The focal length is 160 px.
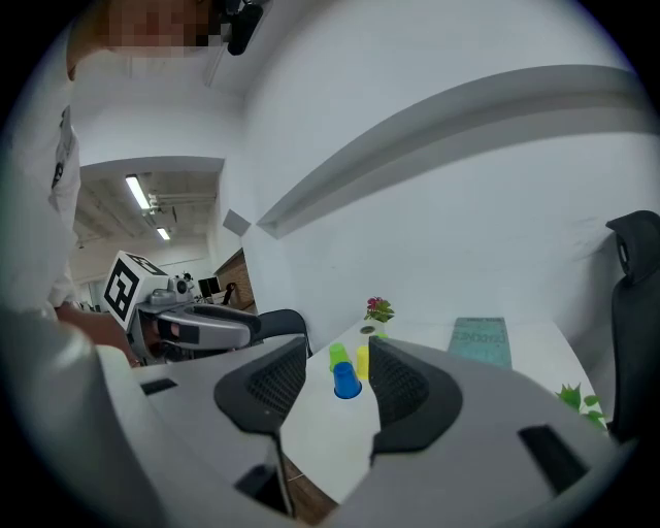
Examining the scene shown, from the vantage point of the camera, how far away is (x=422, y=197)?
1.606ft

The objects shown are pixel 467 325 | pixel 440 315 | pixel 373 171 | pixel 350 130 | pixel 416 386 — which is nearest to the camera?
pixel 416 386

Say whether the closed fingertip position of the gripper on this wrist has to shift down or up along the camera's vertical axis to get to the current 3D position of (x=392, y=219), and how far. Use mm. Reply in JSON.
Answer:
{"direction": "up", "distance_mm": 223}

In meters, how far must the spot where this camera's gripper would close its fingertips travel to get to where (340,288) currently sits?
0.744

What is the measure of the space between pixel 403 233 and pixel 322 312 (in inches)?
27.85

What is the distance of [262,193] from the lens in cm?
95.8

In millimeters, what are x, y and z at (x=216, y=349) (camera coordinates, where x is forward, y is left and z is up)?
(118, 113, -84)

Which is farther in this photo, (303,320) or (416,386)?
(303,320)

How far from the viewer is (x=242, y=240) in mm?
1352

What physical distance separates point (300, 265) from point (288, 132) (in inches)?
32.03

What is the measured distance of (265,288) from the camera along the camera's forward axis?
114.0 centimetres

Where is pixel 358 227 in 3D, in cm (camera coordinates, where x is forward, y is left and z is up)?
(69.8, -11.2, 15.9)

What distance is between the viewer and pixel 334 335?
95.5 centimetres

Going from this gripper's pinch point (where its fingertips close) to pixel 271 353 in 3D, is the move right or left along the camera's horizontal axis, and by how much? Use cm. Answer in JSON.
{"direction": "left", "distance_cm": 2.7}

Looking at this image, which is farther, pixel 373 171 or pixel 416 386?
pixel 373 171

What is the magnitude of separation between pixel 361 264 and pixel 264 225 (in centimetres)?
87.8

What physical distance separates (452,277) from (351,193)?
544 mm

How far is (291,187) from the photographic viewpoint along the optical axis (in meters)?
0.723

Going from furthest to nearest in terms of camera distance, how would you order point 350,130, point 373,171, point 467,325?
point 373,171 → point 350,130 → point 467,325

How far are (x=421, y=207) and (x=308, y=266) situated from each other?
28.53 inches

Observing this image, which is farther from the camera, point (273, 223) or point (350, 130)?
point (273, 223)

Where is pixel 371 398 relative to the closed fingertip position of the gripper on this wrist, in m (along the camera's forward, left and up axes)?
(0.193, -0.098, -0.274)

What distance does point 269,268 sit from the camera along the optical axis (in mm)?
1174

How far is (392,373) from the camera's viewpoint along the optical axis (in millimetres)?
81

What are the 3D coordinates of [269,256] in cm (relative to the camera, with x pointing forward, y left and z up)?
(118.5, 50.7, 4.7)

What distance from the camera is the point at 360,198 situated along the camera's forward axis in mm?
661

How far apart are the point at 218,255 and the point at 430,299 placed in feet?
13.164
